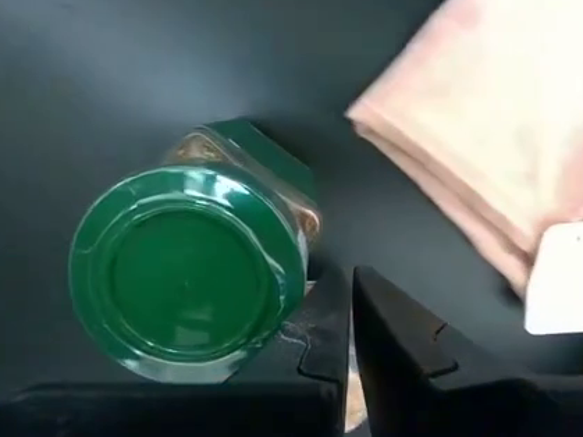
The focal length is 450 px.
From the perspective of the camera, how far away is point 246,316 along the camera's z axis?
0.346 ft

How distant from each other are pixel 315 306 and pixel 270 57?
0.430 ft

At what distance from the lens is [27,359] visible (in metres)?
0.229

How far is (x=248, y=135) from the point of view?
0.175m

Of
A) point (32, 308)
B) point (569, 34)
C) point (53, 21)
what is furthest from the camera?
point (32, 308)

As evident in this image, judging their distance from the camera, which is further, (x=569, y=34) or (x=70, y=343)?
(x=70, y=343)

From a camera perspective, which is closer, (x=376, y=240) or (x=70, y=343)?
(x=376, y=240)

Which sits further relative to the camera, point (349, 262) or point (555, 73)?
point (349, 262)

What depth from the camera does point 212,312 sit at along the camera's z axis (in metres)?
0.106

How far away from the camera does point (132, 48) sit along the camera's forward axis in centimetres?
18.7

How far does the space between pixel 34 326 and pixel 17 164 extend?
0.078 m

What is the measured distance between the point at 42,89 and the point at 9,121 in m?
0.021

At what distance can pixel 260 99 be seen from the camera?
189 millimetres

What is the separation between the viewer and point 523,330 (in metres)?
0.205

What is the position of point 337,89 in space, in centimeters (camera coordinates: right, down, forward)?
(1.9, -5.3, 18.5)

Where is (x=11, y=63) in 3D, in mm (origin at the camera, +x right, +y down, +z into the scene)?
(-116, -64, 192)

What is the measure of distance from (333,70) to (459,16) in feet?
0.170

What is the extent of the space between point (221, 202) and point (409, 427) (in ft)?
0.197

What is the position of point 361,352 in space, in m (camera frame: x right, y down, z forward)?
(0.014, 0.027, 0.092)

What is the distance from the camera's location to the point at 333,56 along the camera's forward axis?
0.598ft

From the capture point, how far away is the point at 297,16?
17.9 cm

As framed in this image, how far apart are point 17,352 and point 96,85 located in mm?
137

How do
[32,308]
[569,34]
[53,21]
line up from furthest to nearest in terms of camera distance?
[32,308], [53,21], [569,34]
